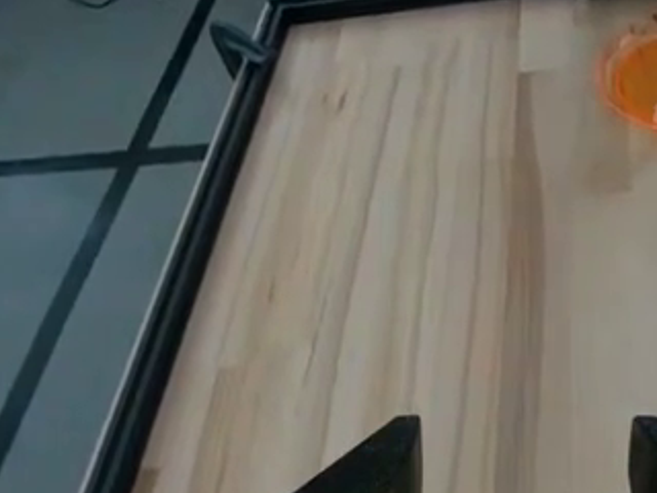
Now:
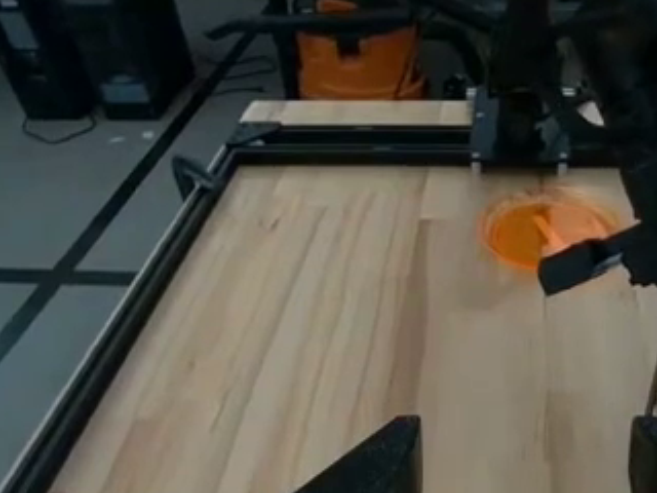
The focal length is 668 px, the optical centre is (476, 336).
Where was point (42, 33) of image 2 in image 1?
out of view
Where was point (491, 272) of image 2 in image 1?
[619, 138]
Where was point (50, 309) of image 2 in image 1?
[132, 193]
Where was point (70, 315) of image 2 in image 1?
[154, 198]
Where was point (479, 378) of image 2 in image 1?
[619, 290]
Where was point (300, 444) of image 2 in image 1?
[410, 392]
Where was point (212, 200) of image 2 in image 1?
[265, 76]
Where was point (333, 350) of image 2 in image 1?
[433, 263]
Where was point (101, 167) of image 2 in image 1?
[153, 28]
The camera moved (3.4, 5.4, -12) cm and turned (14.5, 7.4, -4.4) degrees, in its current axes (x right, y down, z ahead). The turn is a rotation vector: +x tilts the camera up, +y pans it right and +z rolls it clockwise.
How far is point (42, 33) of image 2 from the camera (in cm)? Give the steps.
Same point in image 1: out of view, so can't triangulate
Estimated depth ≈ 263.4 cm
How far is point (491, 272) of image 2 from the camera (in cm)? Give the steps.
Same point in image 1: (619, 138)
Lens distortion: small
Without the rotation = (619, 138) rotated by (-14.5, -7.4, 4.4) degrees = (534, 322)
Parallax in y = 322 - 272 = 50 px
Pixels from centre = 322 - 336 = -14 px
Depth = (focal length * move down - pixels from centre * move ahead) / parallax = (668 * 5.4 - (-14) * (-12)) / 50 = (3607.2 - 168) / 50 = 3439.2 / 50 = 68.8 cm
